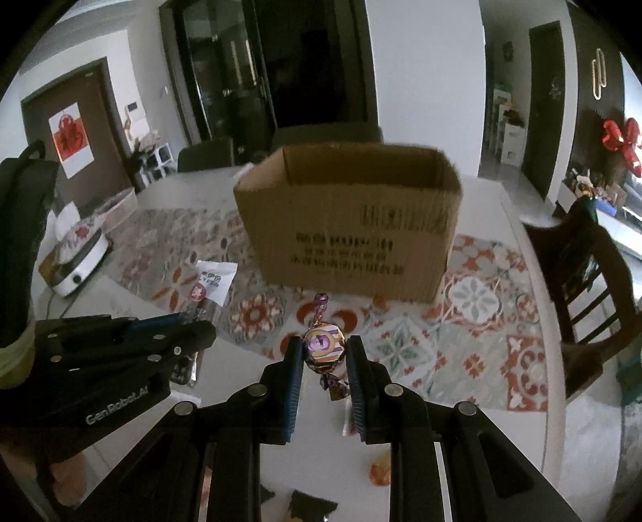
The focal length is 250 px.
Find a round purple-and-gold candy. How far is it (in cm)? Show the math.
Location: (324, 339)
Endpoints: (305, 349), (344, 345)
Size in pixels = sqrt((344 - 305)^2 + (349 - 345)^2) = 39 px
Real size: about 1.7 cm
Depth = focal length * real size / size in pixels = 250 * 1.7 / 39 = 10.9 cm
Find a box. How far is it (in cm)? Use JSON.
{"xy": [348, 218], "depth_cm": 22.4}
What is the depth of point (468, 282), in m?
0.298
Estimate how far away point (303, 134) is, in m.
0.676
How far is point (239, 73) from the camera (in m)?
1.202
